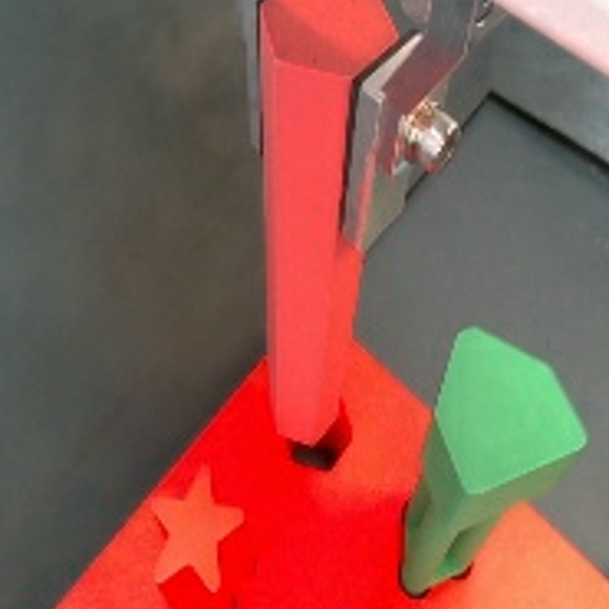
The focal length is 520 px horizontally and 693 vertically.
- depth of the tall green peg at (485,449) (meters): 0.149
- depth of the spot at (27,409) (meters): 0.248
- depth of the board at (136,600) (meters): 0.223
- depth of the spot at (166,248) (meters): 0.287
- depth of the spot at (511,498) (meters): 0.156
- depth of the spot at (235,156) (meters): 0.311
